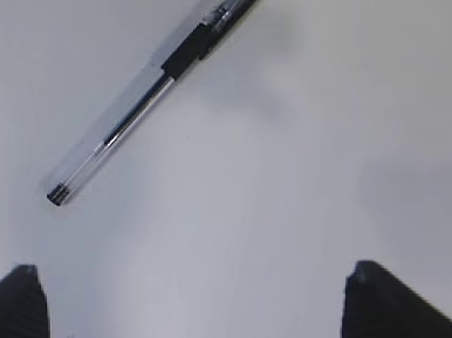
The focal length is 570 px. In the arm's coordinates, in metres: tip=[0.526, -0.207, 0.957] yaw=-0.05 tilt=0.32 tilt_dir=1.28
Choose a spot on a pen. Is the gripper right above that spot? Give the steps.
Pen: pixel (73, 174)
Spot straight below the gripper: (160, 173)
Error right in the picture ≈ -0.042 m
Error up in the picture ≈ 0.000 m
Picture right, in the arm's axes = (cos(yaw), sin(yaw)) = (cos(-0.05), sin(-0.05)) = (0.999, -0.050)
Picture up, in the arm's axes = (-sin(yaw), cos(yaw)) = (0.050, 0.999)
Move = error right × picture right + error up × picture up = -0.042 × (0.999, -0.050) + 0.000 × (0.050, 0.999) = (-0.042, 0.002) m
New position = tip + move = (0.526, -0.207) + (-0.042, 0.002) = (0.484, -0.205) m
Length of the move = √((-0.042)² + 0.002²) = 0.042 m
Lined up (within 0.02 m)? 0.042 ≥ 0.02, so no
